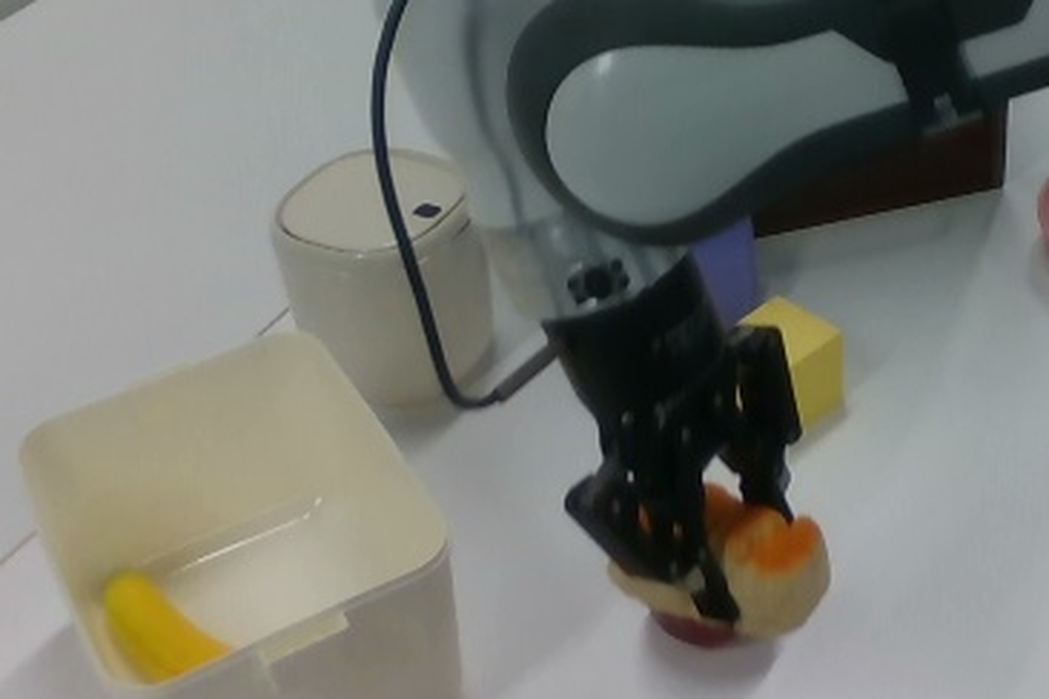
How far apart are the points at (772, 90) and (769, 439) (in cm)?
29.8
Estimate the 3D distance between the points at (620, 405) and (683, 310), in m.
0.050
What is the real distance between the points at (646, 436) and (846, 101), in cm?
24.4
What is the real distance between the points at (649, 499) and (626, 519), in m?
0.039
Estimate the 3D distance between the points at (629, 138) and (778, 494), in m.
0.304
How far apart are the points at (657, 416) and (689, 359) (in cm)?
3.8
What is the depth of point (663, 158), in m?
0.587
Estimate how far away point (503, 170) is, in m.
0.709
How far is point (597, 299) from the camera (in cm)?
72.6
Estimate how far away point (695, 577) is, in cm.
79.5
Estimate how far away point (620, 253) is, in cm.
72.1
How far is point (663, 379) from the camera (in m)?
0.749
